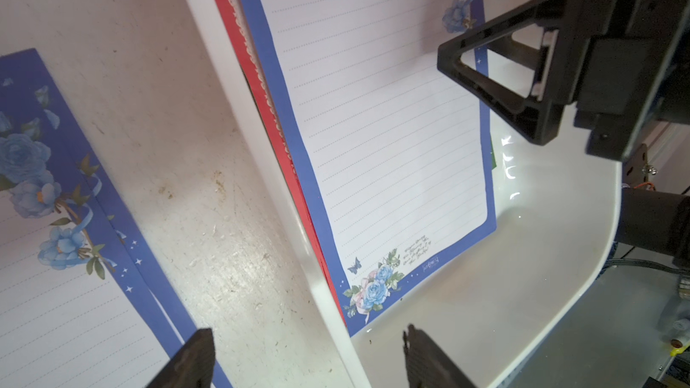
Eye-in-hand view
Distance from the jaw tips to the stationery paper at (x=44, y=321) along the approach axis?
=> 0.036 m
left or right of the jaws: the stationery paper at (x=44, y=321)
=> left
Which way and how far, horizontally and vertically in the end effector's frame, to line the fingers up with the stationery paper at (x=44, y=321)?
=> left by 0.132 m / down by 0.033 m
